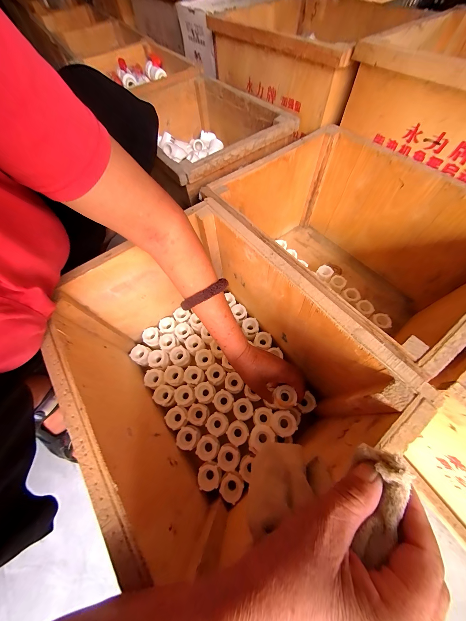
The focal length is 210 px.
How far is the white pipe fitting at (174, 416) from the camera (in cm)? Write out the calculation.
Opposite edges: (175, 405), (175, 430)
Actual span ≈ 4.8 cm
Apparent span = 430 - 405 = 25 px
Distance = focal length · actual span / apparent span = 210 · 4.8 / 25 = 40.3 cm
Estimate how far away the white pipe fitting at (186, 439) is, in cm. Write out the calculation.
Opposite edges: (188, 425), (188, 451)
Actual span ≈ 4.8 cm
Apparent span = 451 - 425 = 26 px
Distance = focal length · actual span / apparent span = 210 · 4.8 / 26 = 38.8 cm
